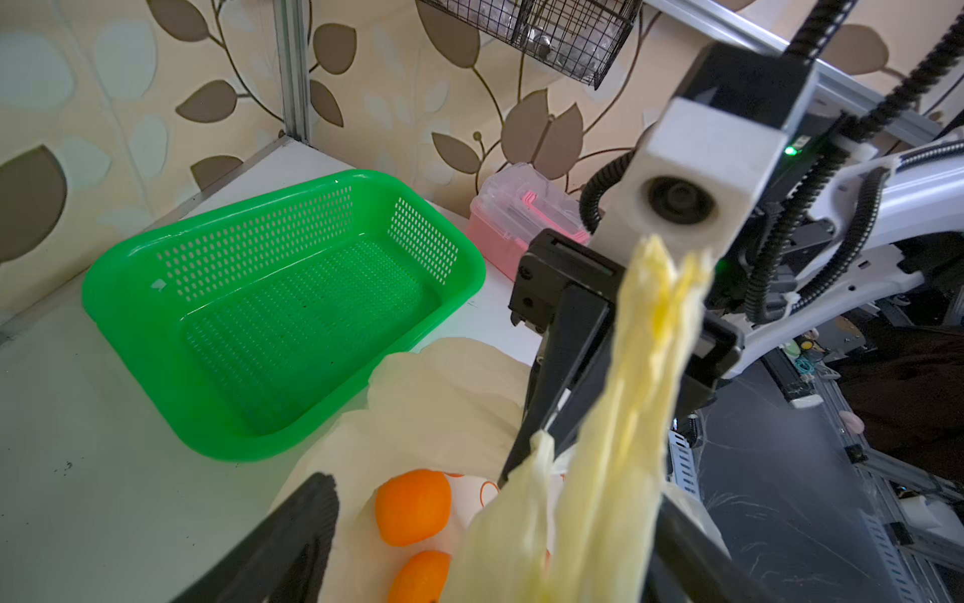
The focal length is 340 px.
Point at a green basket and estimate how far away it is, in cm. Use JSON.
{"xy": [252, 306], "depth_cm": 43.5}
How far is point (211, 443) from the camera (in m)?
0.274
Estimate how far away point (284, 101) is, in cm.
65.2
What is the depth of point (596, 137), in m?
0.599
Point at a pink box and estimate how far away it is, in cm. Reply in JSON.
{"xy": [520, 204], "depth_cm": 56.4}
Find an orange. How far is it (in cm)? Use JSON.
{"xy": [419, 520], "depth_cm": 30.1}
